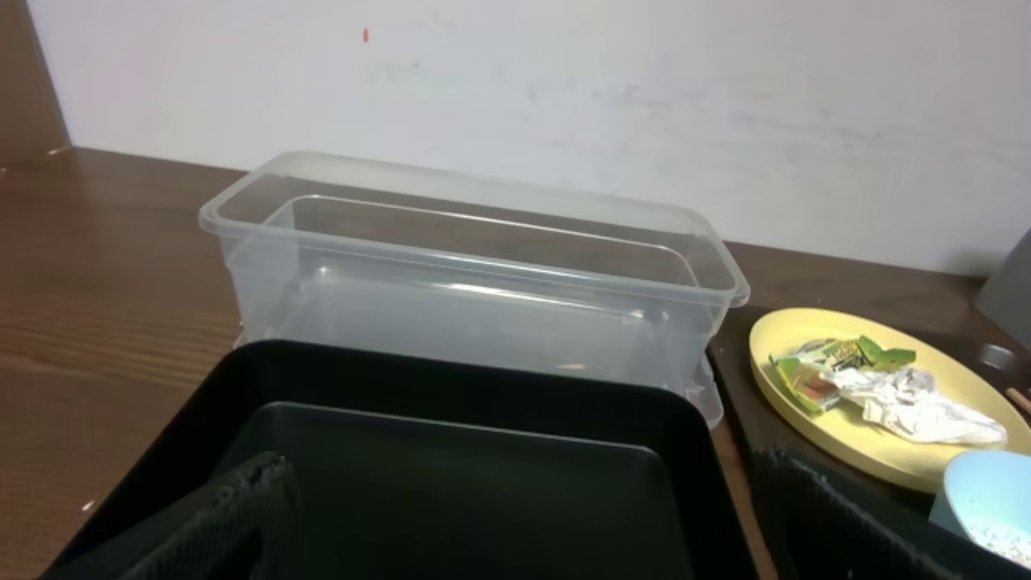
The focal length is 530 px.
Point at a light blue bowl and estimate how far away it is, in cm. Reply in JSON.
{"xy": [986, 488], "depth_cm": 28.8}
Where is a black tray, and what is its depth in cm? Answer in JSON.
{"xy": [485, 472], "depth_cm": 29.3}
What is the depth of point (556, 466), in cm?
30.5
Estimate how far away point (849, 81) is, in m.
0.528
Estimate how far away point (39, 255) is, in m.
0.422
